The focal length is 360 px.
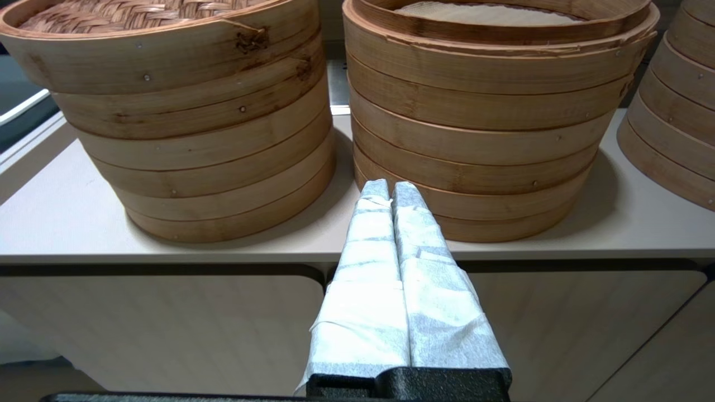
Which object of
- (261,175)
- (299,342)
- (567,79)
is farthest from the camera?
(299,342)

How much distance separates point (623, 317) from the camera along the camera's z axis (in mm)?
413

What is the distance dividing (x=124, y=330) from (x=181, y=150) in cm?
28.9

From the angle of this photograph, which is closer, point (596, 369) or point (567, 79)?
point (567, 79)

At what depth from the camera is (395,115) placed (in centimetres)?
30.1

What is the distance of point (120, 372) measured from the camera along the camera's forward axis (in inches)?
20.63

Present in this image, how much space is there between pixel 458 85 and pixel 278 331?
0.339 m

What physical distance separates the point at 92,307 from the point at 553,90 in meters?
0.509

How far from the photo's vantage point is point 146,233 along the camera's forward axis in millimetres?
371

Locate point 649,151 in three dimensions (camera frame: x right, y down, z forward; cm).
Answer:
(32.8, -6.1, 40.6)

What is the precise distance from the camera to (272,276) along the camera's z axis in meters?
0.365

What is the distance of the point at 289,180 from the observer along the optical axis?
35.0 centimetres

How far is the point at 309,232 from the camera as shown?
1.185ft

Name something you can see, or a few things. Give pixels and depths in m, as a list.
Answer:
- table (67,223): 0.389 m

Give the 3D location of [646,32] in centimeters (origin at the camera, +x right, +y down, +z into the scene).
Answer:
(20.5, -12.3, 25.7)

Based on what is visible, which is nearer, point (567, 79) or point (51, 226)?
point (567, 79)

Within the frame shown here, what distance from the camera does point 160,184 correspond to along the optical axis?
0.312 m

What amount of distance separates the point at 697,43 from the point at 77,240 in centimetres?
64.5
